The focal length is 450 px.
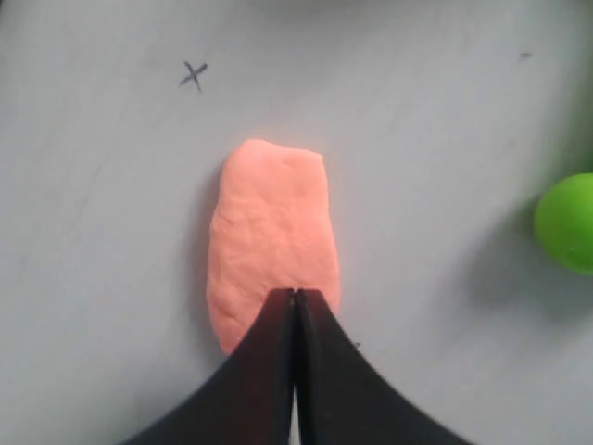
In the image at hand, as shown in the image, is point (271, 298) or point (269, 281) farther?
point (269, 281)

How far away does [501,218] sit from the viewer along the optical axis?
160mm

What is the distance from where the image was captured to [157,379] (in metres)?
0.16

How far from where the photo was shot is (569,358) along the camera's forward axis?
17.5cm

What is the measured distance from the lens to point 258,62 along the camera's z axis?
0.459ft

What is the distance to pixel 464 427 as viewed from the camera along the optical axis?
175 mm

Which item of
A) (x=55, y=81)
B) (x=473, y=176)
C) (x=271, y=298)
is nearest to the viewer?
(x=271, y=298)

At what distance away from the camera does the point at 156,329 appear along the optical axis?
0.501ft

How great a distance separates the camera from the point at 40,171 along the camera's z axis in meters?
0.14

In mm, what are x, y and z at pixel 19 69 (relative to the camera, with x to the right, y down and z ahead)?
(-79, -38, 132)

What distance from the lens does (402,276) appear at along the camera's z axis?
0.16m

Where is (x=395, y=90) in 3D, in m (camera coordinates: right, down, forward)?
(0.032, -0.036, 0.147)

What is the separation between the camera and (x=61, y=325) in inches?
5.84

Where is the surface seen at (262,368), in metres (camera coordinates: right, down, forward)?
(-0.005, 0.029, 0.079)

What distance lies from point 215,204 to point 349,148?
4.7 cm

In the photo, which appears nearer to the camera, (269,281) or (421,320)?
(269,281)

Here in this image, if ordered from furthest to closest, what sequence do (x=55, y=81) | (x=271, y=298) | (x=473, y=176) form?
(x=473, y=176) > (x=55, y=81) > (x=271, y=298)

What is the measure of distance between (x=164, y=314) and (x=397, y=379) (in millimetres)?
87

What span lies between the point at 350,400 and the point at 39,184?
0.380 feet

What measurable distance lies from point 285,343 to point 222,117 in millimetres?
79

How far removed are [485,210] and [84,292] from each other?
0.14 metres

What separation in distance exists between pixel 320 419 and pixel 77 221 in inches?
4.28
